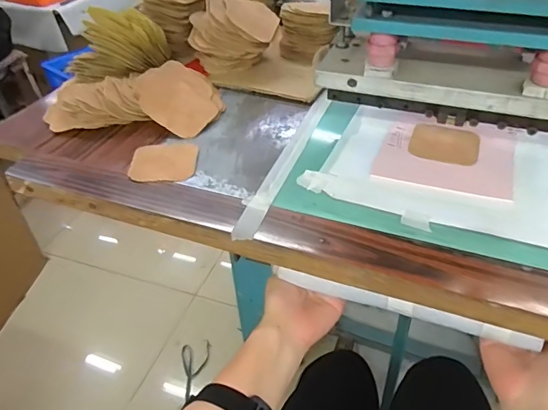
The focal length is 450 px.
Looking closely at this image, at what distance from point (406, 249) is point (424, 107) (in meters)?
0.190

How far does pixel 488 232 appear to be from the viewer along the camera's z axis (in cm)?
45.0

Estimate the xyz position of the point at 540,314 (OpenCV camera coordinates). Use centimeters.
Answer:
(22.5, 9.2, 38.1)

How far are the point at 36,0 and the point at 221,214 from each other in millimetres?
1762

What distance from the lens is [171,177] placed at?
21.50 inches

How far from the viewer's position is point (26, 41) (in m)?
1.866

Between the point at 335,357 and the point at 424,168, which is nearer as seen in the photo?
the point at 424,168

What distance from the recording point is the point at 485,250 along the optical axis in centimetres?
43.2

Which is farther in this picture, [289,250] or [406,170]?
[406,170]

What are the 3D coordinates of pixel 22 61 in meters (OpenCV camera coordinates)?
(-0.870, -0.498, 1.562)

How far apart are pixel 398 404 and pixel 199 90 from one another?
50.7 cm

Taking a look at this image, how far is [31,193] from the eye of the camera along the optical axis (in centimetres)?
56.6

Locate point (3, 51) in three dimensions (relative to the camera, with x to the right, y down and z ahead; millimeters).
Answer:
(-932, -527, 1554)

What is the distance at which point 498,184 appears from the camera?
50.5cm

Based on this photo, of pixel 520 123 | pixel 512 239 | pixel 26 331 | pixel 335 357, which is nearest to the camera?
pixel 512 239

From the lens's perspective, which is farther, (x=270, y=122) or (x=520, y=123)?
(x=270, y=122)

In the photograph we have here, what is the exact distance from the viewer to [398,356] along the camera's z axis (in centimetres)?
77.4

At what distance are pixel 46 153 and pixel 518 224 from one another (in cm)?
56.5

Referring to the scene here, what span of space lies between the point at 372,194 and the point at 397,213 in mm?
40

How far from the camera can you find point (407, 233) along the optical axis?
17.92 inches

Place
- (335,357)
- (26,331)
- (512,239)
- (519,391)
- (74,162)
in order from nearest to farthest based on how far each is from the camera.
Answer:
(519,391) → (512,239) → (74,162) → (335,357) → (26,331)

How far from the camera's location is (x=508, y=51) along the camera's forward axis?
50.4 cm

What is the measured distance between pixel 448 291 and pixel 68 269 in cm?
125.8
